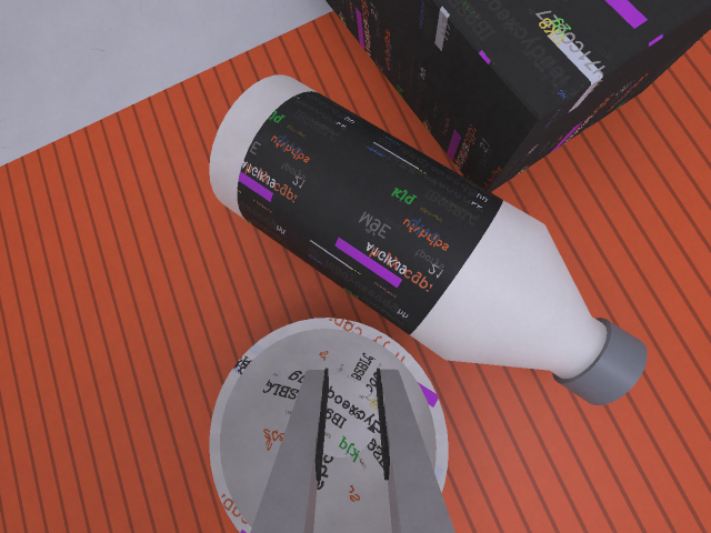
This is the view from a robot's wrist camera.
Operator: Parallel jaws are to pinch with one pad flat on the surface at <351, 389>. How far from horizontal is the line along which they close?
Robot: approx. 90 degrees
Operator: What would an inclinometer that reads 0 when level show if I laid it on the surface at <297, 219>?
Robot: approx. 42 degrees
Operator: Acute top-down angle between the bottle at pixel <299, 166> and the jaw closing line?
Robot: approx. 35 degrees
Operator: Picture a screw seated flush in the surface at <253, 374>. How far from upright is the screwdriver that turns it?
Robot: approx. 65 degrees
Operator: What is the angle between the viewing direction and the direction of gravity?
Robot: approx. 11 degrees
